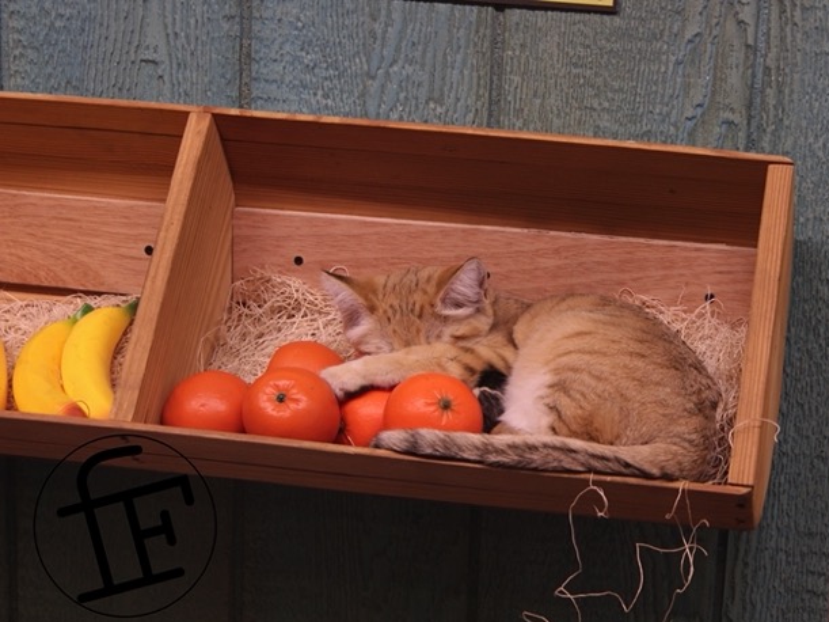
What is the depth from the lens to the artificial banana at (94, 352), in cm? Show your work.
Opposite edges: (114, 305), (88, 416)
True size across the line of sight ≈ 9.2 cm
Size in the image = √((114 - 88)² + (416 - 305)²) = 114 px
Focal length ≈ 4280 px
Distance = focal length × true size / size in the image = 4280 × 9.2 / 114 = 345.4 cm
